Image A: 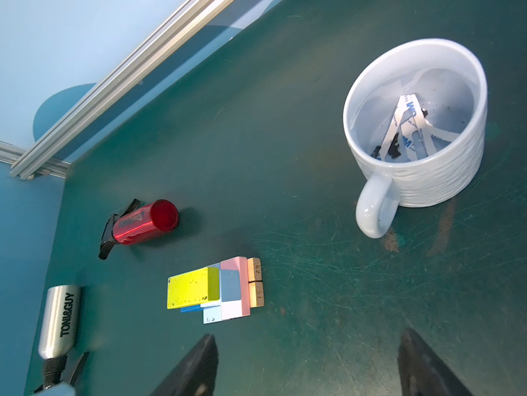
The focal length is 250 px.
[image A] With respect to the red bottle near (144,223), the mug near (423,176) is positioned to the right in the frame.
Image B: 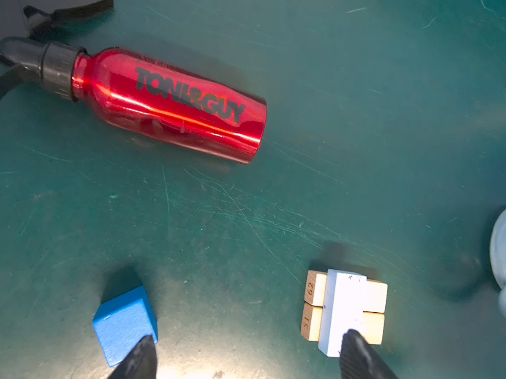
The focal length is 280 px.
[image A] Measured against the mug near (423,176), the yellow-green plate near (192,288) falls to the left in the image.
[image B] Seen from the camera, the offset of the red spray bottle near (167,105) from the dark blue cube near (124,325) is 2.7 cm right, 12.4 cm up and 0.2 cm back.
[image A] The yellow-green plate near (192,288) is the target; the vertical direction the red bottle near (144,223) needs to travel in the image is down.
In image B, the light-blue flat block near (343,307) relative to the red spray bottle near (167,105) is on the right.
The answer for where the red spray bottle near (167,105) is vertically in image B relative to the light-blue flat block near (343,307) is up.
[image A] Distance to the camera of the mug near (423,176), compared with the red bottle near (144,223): closer.
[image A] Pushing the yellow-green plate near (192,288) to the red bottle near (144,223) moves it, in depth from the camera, farther
